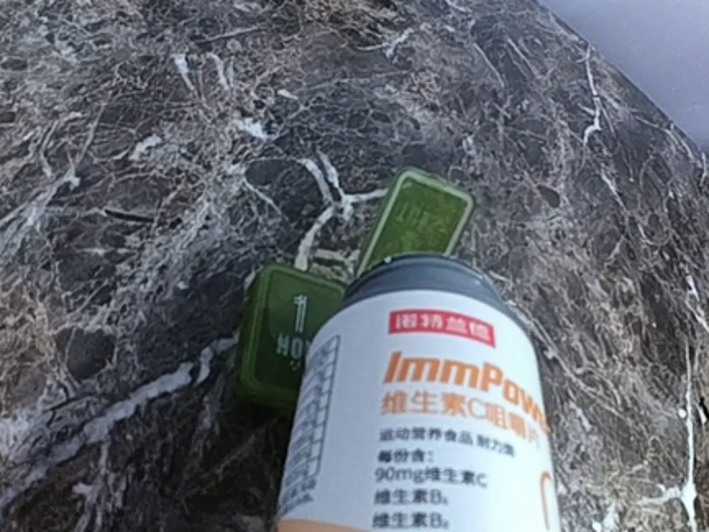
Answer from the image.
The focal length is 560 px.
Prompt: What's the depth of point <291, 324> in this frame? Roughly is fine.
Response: I'd say 15 centimeters.

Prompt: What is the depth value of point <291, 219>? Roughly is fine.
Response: Somewhere near 21 centimeters.

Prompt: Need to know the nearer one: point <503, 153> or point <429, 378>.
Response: Point <429, 378> is the nearer one.

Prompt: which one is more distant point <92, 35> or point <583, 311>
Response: Point <583, 311>, by depth.

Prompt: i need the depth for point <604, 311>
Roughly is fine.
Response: 27 centimeters from the camera.

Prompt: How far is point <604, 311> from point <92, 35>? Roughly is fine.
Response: Looks like 27 centimeters.

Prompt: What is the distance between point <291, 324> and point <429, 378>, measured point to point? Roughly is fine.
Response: Approximately 7 centimeters.

